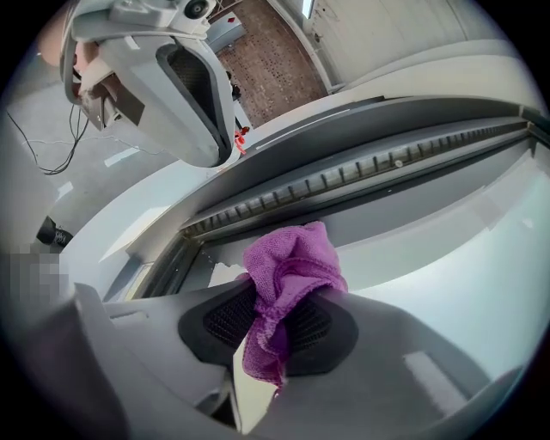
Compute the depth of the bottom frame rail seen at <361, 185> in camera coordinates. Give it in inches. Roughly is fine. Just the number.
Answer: 4
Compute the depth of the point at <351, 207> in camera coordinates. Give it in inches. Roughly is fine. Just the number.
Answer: 4
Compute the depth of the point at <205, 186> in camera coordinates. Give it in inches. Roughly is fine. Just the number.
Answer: 5
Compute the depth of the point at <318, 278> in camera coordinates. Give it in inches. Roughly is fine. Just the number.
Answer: 3
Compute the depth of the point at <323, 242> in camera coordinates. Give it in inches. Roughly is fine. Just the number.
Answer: 4
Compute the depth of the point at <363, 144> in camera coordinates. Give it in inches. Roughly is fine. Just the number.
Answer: 3
